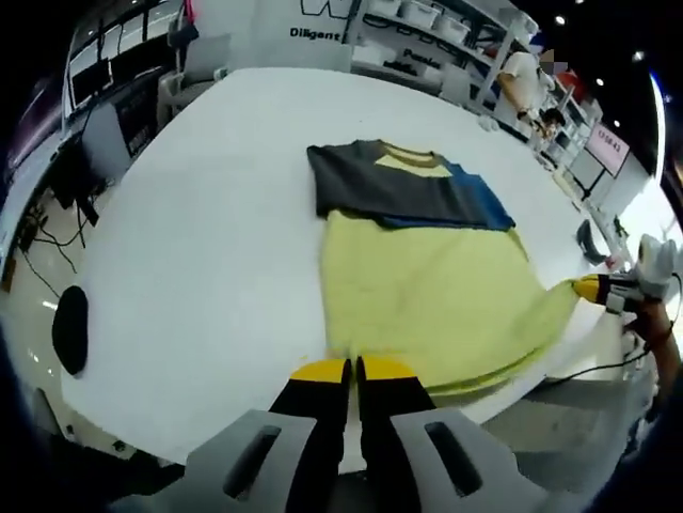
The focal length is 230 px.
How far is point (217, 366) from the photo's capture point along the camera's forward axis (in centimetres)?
14.8

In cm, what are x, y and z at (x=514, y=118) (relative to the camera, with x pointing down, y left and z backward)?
(-94.7, -114.8, -100.2)

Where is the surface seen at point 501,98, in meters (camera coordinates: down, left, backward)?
(-1.092, -1.067, -0.999)

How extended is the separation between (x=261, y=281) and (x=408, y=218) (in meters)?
0.191

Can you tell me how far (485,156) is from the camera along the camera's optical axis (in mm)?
537

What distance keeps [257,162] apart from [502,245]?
1.324 feet

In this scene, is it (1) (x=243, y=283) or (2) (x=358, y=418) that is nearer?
(2) (x=358, y=418)

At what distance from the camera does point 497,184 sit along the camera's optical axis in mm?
447

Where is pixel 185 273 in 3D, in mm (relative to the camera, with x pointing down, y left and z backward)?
(16, 160, -183)

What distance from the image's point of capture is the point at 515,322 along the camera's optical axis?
221mm

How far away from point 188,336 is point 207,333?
0.020 metres

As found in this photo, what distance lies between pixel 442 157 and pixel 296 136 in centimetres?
29.8

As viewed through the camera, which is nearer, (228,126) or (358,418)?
(358,418)

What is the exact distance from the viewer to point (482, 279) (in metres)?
0.257

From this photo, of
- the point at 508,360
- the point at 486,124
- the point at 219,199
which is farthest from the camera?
the point at 486,124

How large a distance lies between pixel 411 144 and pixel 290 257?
36.7cm

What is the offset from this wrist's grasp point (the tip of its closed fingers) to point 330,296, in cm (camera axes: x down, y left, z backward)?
(-1.4, 1.3, -8.0)

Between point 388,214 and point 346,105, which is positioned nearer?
point 388,214

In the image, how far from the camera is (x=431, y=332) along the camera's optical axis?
203mm

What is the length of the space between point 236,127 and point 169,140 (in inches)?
5.76

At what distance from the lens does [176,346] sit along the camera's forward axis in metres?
0.145

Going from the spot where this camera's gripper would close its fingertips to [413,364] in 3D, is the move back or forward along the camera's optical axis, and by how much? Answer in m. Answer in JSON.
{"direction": "forward", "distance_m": 0.043}

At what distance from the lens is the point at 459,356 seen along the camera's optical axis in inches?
7.26

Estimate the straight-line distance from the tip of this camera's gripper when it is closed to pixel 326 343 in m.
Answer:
0.064

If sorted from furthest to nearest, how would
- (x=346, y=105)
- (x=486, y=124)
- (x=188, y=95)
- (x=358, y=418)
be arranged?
(x=188, y=95)
(x=486, y=124)
(x=346, y=105)
(x=358, y=418)

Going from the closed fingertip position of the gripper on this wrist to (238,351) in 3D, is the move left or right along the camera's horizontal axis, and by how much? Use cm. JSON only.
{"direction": "left", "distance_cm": 8.7}

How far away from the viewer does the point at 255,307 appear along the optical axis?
185 millimetres
